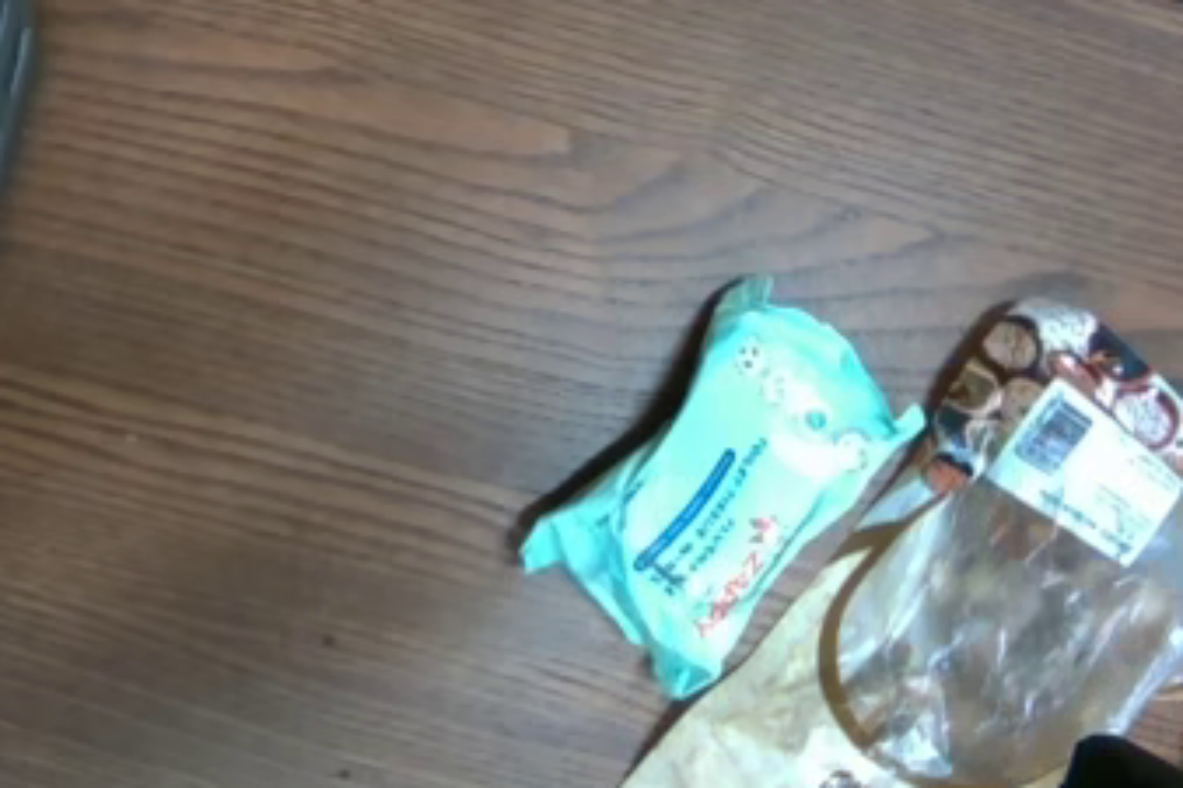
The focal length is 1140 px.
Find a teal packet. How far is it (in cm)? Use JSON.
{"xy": [694, 520], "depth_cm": 35.3}
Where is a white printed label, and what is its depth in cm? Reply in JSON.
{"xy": [1076, 467], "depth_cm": 35.2}
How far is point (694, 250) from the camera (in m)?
0.39
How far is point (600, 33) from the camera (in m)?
0.39
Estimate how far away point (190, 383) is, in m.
0.38
